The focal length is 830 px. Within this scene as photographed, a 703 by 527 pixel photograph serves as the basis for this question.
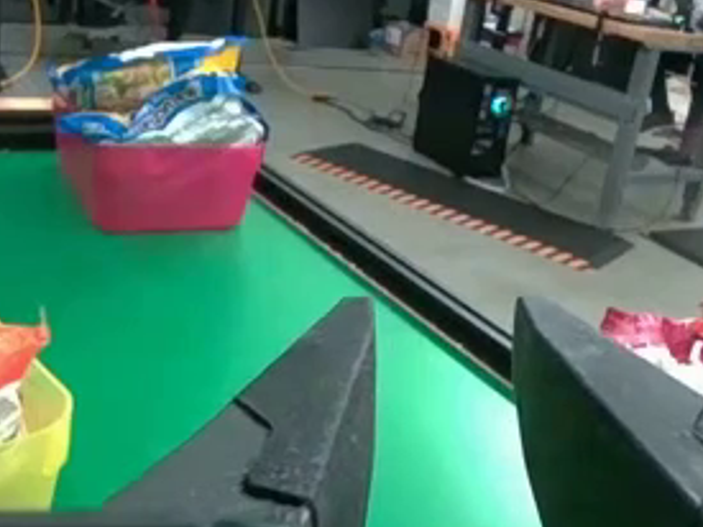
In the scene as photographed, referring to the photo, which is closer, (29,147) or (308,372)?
(308,372)

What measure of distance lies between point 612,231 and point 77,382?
302.0 centimetres

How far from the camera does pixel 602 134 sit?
411.1 cm

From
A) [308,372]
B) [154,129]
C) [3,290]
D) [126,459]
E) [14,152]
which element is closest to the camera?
[308,372]

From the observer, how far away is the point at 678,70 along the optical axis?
3613 millimetres

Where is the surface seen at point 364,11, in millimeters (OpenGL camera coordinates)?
(85, 1617, -5223)

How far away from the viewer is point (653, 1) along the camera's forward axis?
3.333 metres

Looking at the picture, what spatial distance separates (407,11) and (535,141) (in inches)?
69.09

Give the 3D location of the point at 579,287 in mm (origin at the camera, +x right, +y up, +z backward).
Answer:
(728, -74, -2640)

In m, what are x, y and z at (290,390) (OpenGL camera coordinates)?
(-0.006, -0.012, -0.079)

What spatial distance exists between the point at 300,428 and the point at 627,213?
3531 millimetres

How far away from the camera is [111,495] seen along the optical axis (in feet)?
1.105

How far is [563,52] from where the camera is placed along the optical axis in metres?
3.567

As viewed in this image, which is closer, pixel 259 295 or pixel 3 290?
pixel 3 290

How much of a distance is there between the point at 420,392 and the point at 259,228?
0.675ft

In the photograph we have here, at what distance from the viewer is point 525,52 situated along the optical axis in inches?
149.21

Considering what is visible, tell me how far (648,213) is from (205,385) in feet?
10.911

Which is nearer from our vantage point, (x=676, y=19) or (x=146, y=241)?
(x=146, y=241)

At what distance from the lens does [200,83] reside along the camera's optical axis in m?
0.586

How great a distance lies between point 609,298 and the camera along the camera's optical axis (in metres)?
2.626

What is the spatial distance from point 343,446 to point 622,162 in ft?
11.237

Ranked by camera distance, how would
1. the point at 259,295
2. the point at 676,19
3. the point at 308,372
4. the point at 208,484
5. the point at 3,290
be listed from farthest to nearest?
the point at 676,19
the point at 259,295
the point at 3,290
the point at 308,372
the point at 208,484

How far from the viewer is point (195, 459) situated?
0.221 feet
